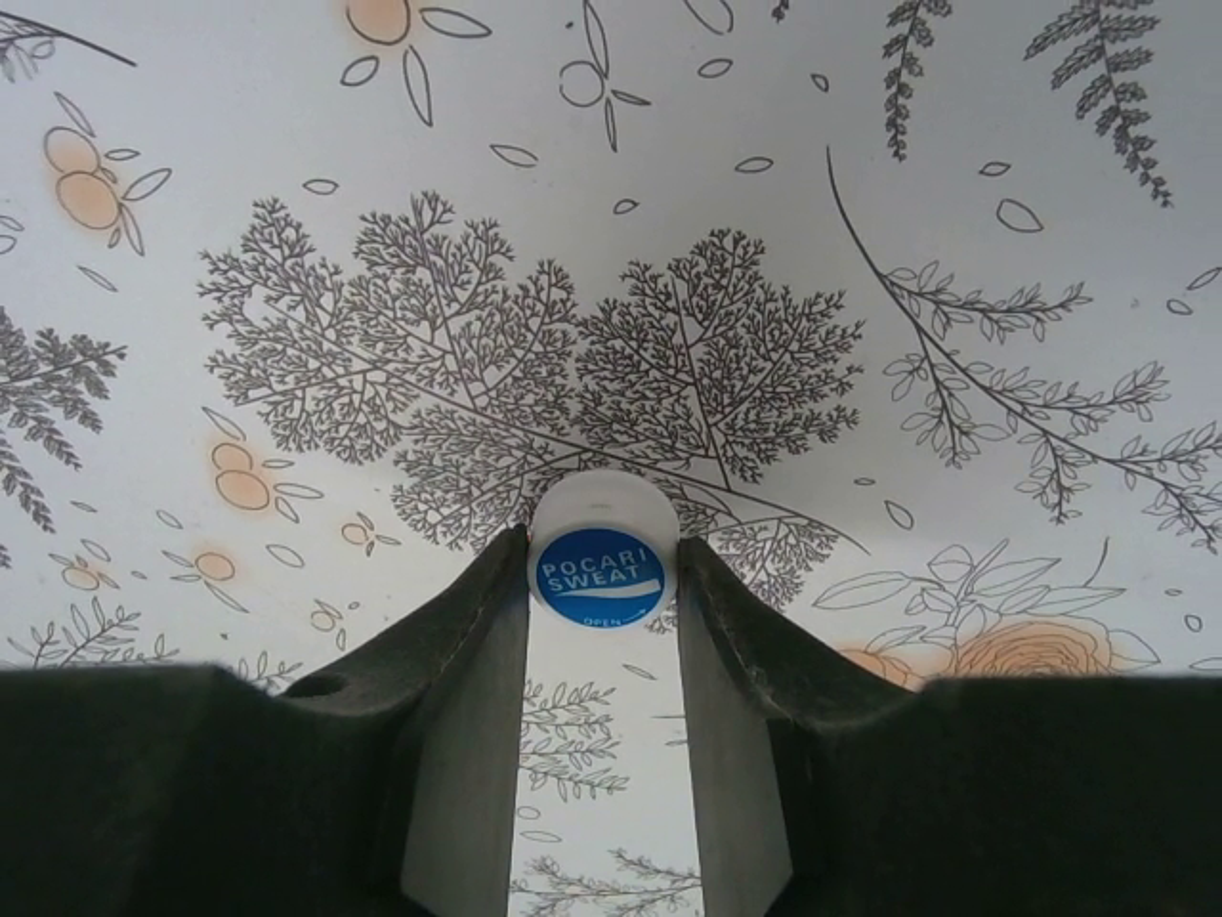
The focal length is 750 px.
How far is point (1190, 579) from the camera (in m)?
0.15
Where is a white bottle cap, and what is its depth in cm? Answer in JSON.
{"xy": [604, 526], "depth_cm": 13.7}
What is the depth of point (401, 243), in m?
0.13
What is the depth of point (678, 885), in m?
0.22
